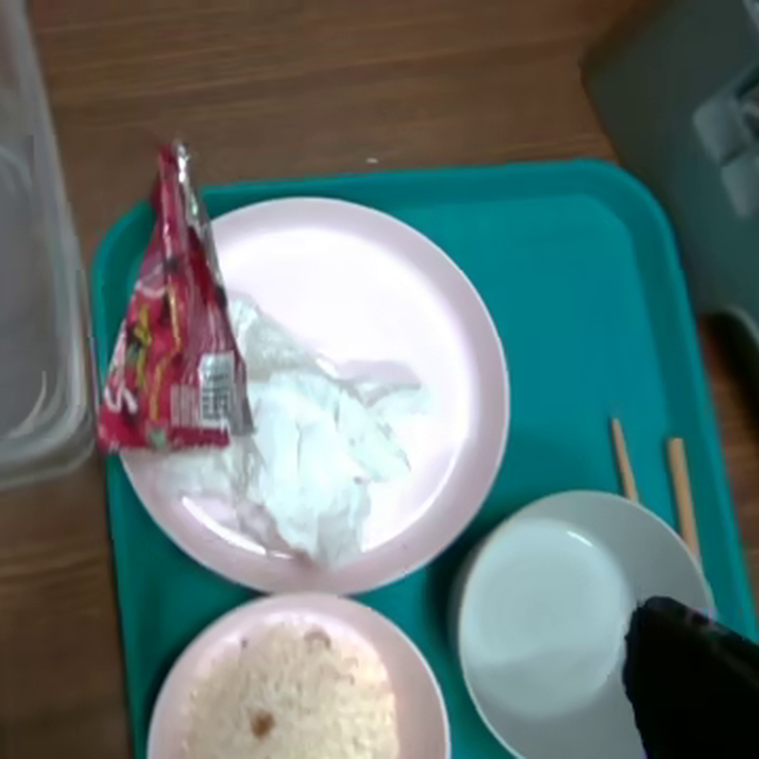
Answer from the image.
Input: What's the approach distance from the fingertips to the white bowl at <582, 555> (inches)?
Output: 7.8 inches forward.
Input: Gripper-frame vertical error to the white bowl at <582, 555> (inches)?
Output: You'd move 6.2 inches down.
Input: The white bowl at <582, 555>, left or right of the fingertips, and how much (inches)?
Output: Around 5.5 inches to the right.
